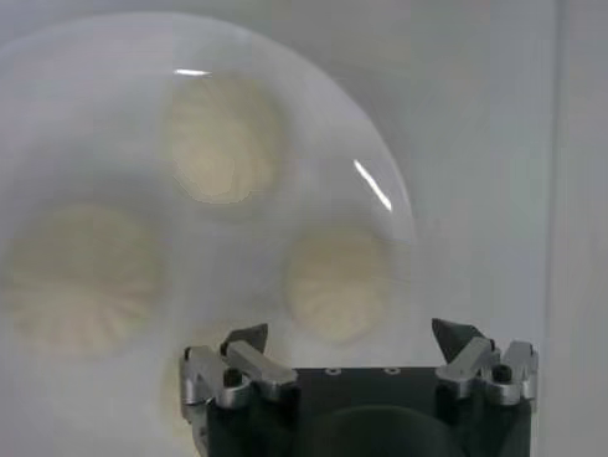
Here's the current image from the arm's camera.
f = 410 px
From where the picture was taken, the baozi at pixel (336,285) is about 305 mm away.
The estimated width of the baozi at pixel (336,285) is 82 mm.
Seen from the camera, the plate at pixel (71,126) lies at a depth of 231 mm.
